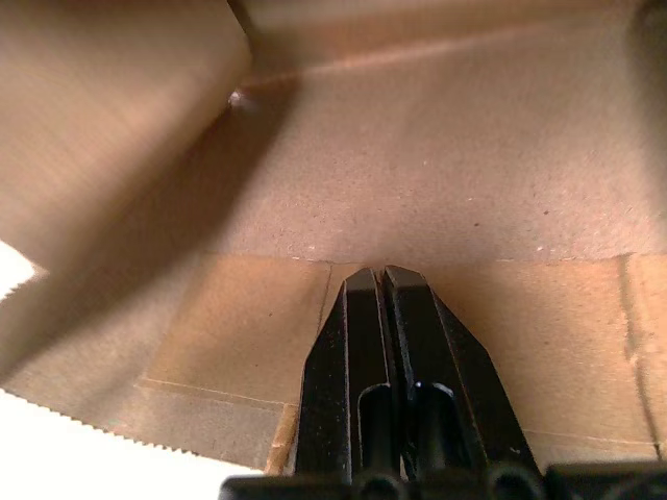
Depth to the spot at pixel (349, 125), please. Answer in a sentence.
The estimated depth of the spot at pixel (349, 125) from the camera is 13.7 cm.
Need to know the nearer one: the spot at pixel (472, 177) or the spot at pixel (272, 123). Answer in a sentence.
In the depth comparison of the spot at pixel (472, 177) and the spot at pixel (272, 123), the closer one is the spot at pixel (472, 177).
Next, the distance between the spot at pixel (307, 174) and the spot at pixel (310, 190). Answer in a sentence.
In the real scene, the spot at pixel (307, 174) and the spot at pixel (310, 190) are separated by 0.6 cm, point to point.
The spot at pixel (325, 89) — depth? Answer in a sentence.
The z-distance from the camera to the spot at pixel (325, 89) is 14.8 cm.
how far is the spot at pixel (472, 177) from the spot at pixel (272, 123) in real life
Answer in a sentence.
The actual distance between the spot at pixel (272, 123) and the spot at pixel (472, 177) is close to 7.3 cm.
The spot at pixel (489, 18) and the spot at pixel (325, 89): distance? Answer in a sentence.
The distance separating the spot at pixel (489, 18) and the spot at pixel (325, 89) is roughly 5.7 cm.
